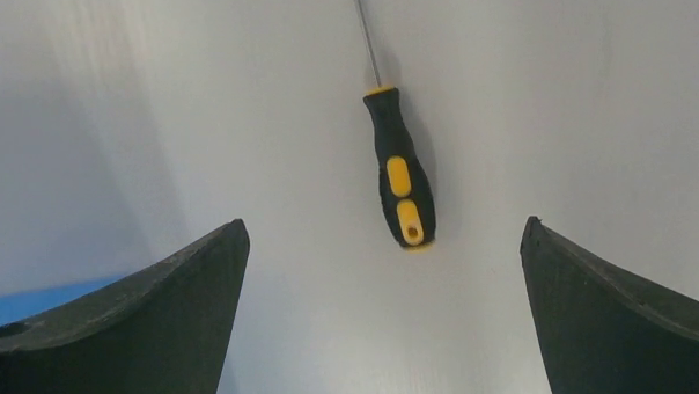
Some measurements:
If you want to line up with the screwdriver @ (x=406, y=192), is it a left or a right move? Right.
So how far away from us is the screwdriver @ (x=406, y=192) in this picture? 253 millimetres.
